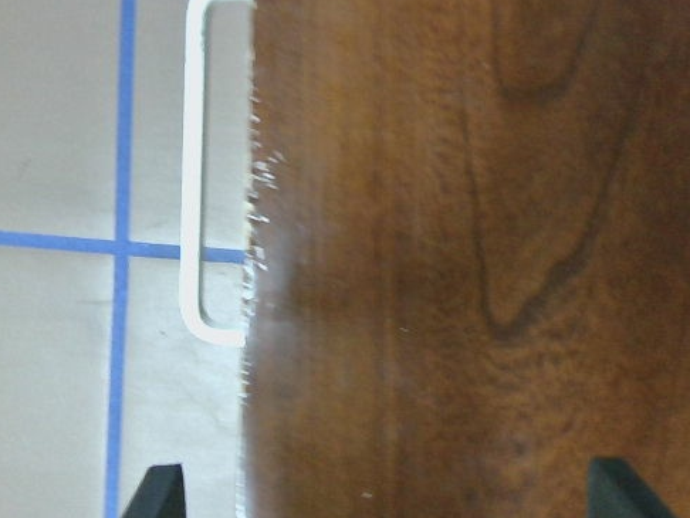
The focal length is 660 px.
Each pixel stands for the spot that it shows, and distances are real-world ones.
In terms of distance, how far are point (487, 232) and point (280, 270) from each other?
0.079 m

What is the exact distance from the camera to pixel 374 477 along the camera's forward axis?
25.8 cm

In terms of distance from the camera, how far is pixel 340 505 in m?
0.259

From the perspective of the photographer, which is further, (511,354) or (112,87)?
(112,87)

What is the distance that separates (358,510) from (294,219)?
11.6 centimetres

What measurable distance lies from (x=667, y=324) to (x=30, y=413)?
0.416m

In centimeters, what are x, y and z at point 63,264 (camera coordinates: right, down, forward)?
(-19.7, 0.4, 45.6)

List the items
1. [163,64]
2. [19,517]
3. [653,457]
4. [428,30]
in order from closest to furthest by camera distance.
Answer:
[428,30]
[653,457]
[163,64]
[19,517]

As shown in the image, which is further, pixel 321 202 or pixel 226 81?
pixel 226 81

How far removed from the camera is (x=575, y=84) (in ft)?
0.788

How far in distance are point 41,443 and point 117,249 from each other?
151mm

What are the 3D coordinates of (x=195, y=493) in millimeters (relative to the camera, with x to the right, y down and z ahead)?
(-108, 169, 477)

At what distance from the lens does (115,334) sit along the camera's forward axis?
0.462 m

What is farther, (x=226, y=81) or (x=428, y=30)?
(x=226, y=81)

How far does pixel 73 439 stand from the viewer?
0.470m

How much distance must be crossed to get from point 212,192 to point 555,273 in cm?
27.1

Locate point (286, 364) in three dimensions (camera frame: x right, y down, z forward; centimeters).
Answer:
(-2.2, 4.0, 25.2)

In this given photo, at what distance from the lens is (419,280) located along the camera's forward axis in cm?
24.9

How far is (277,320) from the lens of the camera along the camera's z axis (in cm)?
25.0

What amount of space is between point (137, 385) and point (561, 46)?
362mm

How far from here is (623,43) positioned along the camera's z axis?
239 mm

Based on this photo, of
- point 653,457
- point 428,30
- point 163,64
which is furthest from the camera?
point 163,64

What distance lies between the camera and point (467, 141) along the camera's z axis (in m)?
0.243
